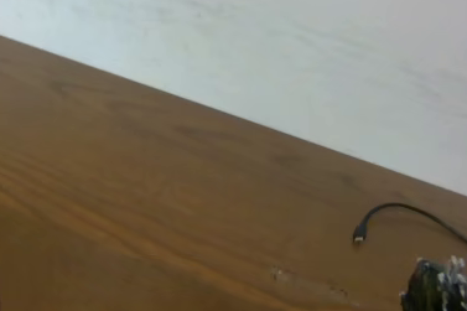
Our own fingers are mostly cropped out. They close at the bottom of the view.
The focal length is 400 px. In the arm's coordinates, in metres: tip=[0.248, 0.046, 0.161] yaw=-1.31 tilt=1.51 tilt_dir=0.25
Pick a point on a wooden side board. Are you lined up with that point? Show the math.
Wooden side board: pixel (155, 217)
Spot straight below the gripper: below the picture
Offset right in the picture: about -0.007 m
Offset up in the picture: about 0.244 m
Picture right, in the arm's axes = (cos(yaw), sin(yaw)) = (cos(-1.31), sin(-1.31)) = (0.258, -0.966)
Picture up, in the arm's axes = (-sin(yaw), cos(yaw)) = (0.966, 0.258)
Move = offset right * picture right + offset up * picture up = -0.007 * (0.258, -0.966) + 0.244 * (0.966, 0.258) = (0.234, 0.070) m
Goal = tip + move = (0.248, 0.046) + (0.234, 0.070) = (0.482, 0.116) m
Distance to move = sqrt(0.234^2 + 0.070^2) = 0.244 m
Lined up (within 0.02 m)? 0.244 >= 0.02, so no
